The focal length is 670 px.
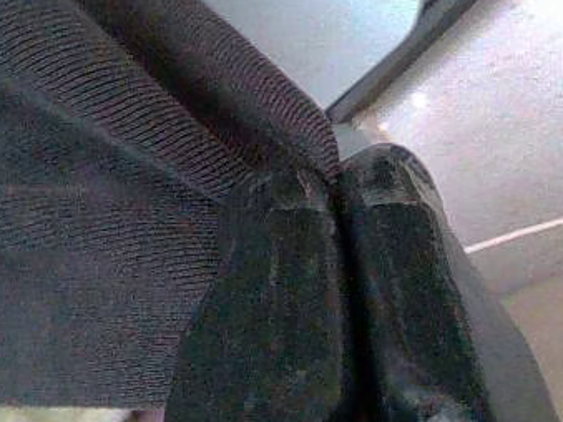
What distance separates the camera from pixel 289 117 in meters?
0.104

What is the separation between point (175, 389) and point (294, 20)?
0.739ft

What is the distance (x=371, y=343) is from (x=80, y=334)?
2.38 inches

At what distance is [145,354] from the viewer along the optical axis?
10.6 centimetres

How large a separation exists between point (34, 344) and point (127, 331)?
0.017 meters

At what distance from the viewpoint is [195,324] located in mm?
69

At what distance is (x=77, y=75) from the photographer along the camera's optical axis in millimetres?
98

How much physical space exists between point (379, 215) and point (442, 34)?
741 mm

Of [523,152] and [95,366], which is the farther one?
[523,152]

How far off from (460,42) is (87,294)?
0.721 meters

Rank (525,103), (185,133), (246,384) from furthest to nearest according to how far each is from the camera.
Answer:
(525,103)
(185,133)
(246,384)

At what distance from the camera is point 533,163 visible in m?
0.764

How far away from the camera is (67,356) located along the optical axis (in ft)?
0.362

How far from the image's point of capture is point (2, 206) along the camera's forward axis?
10.8cm

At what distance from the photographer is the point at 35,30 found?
96 mm

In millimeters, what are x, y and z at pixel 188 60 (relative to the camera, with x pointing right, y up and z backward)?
(-15, 25, -108)

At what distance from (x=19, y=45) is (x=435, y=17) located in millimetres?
688

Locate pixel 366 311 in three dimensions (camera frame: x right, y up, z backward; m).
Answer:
(0.008, -0.010, -0.068)

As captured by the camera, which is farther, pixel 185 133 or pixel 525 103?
pixel 525 103

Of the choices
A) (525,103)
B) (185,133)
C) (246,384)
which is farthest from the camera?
(525,103)

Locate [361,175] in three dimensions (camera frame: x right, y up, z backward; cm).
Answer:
(1.0, 0.5, -8.5)

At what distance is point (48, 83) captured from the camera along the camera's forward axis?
3.82 inches

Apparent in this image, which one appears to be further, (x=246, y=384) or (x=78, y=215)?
(x=78, y=215)
